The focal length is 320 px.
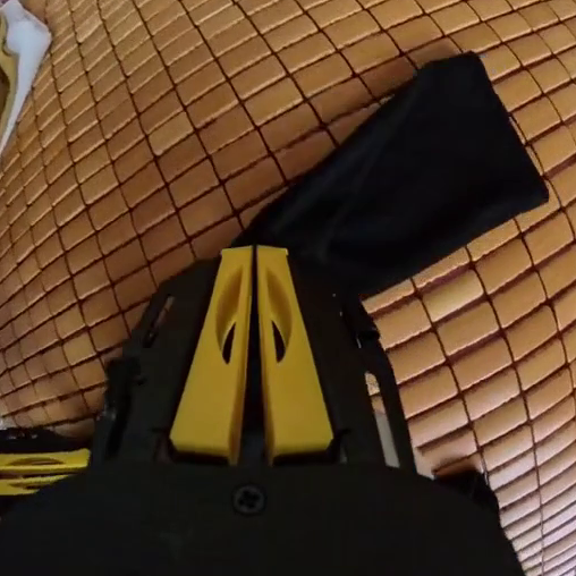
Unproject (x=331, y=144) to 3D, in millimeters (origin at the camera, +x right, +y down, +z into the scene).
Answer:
(33, -100, 207)

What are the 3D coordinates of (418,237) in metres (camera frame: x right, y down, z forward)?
(0.085, -0.031, 0.195)

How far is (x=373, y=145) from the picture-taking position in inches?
7.62

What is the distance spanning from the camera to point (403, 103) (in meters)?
0.19

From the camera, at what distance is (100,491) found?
4.4cm

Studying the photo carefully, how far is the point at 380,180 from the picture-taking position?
0.646ft

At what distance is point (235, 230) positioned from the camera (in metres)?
0.22

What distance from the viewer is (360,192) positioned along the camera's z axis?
199 mm

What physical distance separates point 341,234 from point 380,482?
0.17 m

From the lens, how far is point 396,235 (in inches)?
7.75

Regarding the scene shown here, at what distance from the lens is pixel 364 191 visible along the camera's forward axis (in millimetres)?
199

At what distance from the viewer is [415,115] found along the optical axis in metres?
0.19

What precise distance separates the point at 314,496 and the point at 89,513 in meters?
0.04

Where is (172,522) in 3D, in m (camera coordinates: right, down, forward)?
(-0.018, 0.040, 0.043)

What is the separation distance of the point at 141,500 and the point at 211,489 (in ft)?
0.04
